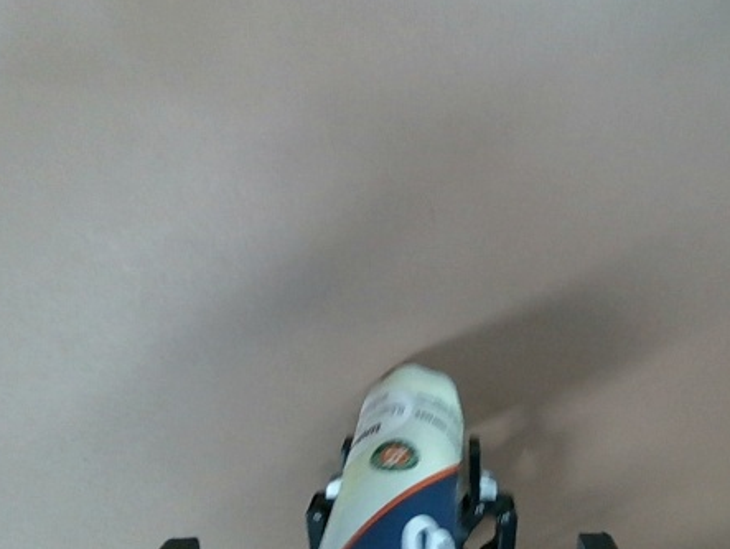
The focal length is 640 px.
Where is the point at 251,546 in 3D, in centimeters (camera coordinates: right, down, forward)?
(-9.8, 23.6, 55.2)

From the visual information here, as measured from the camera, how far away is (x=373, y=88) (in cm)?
40.2

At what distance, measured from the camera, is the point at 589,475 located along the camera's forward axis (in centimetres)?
47.6

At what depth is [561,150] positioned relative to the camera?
1.296ft

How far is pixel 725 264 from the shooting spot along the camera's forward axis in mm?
401

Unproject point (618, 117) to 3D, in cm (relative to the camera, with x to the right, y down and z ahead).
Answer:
(15.6, -9.6, 38.2)

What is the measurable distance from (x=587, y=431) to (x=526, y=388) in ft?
0.199

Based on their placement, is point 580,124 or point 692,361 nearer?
point 580,124

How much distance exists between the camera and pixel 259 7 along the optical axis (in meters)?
0.397

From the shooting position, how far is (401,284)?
444mm

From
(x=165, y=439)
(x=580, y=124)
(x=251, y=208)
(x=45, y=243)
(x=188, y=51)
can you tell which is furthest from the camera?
(x=165, y=439)

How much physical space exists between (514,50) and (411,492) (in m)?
0.261

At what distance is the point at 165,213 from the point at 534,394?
291 mm

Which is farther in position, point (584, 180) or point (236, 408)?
point (236, 408)

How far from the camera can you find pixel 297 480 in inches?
20.40

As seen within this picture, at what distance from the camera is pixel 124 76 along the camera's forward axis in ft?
1.398

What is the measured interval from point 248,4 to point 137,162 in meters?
0.128

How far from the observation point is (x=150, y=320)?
1.593 ft

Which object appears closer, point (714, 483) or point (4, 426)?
point (714, 483)

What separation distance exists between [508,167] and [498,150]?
0.48 inches

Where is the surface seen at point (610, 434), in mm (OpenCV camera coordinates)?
(186, 121, 460)

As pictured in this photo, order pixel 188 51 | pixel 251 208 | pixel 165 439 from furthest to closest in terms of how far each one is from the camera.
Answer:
pixel 165 439 → pixel 251 208 → pixel 188 51

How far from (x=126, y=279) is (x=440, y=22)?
0.280m
